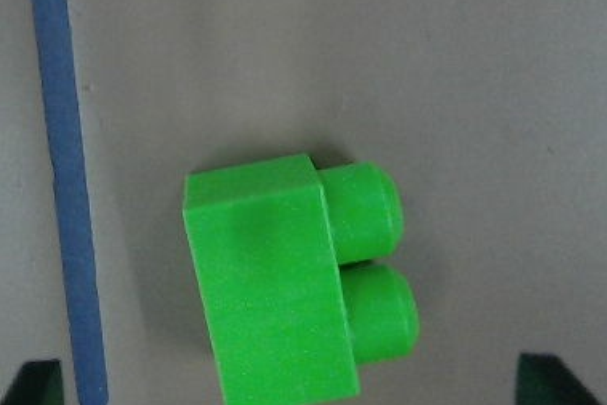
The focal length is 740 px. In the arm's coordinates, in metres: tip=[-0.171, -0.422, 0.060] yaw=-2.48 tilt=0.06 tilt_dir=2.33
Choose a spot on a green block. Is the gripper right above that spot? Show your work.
Green block: pixel (284, 300)
Spot straight below the gripper: (276, 305)
Error right in the picture ≈ 0.003 m
Error up in the picture ≈ 0.002 m
Picture right, in the arm's axes = (cos(yaw), sin(yaw)) = (cos(-2.48), sin(-2.48)) = (-0.789, -0.614)
Picture up, in the arm's axes = (-sin(yaw), cos(yaw)) = (0.614, -0.789)
Move = error right * picture right + error up * picture up = 0.003 * (-0.789, -0.614) + 0.002 * (0.614, -0.789) = (-0.001, -0.003) m
Goal = tip + move = (-0.171, -0.422) + (-0.001, -0.003) = (-0.172, -0.425) m
Length of the move = sqrt((-0.001)^2 + (-0.003)^2) = 0.003 m
Lined up (within 0.02 m)? 0.003 < 0.02, so yes
